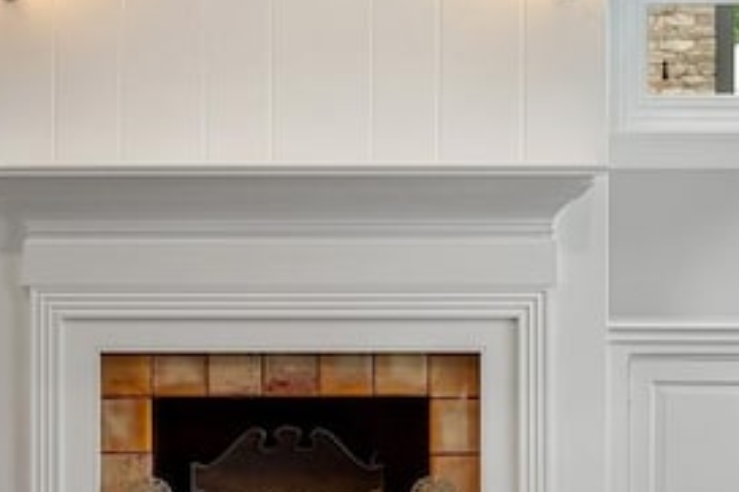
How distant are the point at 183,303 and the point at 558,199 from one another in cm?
102

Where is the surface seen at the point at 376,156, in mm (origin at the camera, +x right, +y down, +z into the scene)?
(17, -241, 3908)

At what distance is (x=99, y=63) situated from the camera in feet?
12.7

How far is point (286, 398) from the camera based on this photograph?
3.99 metres

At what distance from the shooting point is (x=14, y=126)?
3846 millimetres

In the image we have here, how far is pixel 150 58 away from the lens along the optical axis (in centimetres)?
387

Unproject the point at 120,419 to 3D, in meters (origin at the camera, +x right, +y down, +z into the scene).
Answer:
(-0.67, 0.47, 3.89)

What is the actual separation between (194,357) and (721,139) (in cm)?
174

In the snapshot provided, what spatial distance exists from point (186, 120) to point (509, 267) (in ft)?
3.11

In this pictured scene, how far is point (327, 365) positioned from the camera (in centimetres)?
392

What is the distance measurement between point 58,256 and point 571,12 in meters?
1.53

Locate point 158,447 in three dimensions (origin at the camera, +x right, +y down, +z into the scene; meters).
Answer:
(-0.59, 0.56, 4.05)

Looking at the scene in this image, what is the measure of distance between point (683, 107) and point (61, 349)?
2.02 metres

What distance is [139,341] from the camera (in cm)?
386

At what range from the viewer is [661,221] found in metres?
4.48

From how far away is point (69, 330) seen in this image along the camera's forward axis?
3839mm

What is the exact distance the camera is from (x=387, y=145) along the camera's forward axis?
3916mm

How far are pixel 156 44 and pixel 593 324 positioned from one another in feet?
4.60
